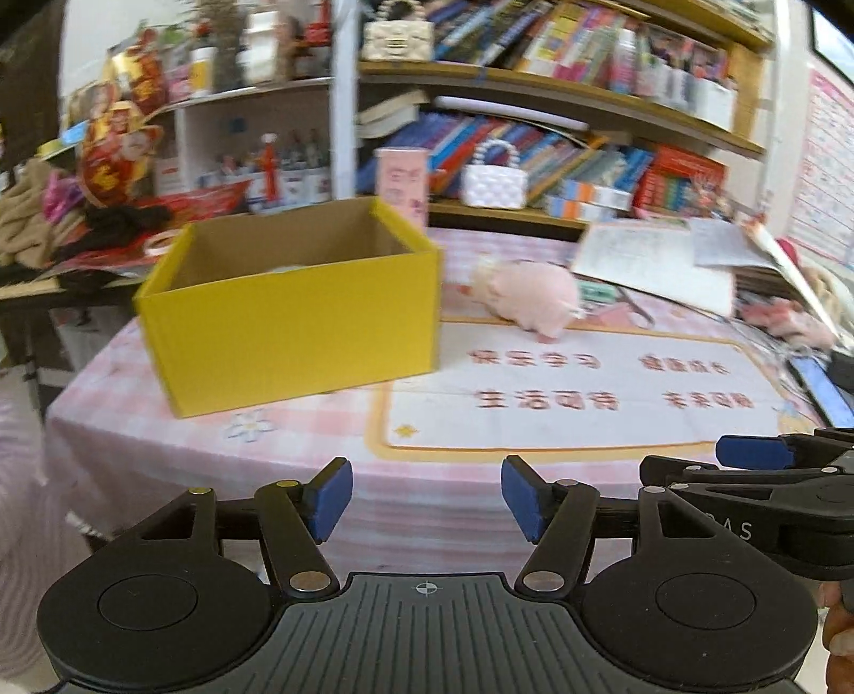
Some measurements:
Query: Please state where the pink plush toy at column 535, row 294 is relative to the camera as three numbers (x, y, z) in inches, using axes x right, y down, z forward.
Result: (4.4, -3.1, 16.0)
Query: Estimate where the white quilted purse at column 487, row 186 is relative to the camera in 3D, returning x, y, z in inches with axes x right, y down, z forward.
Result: (4.5, -14.1, 28.4)
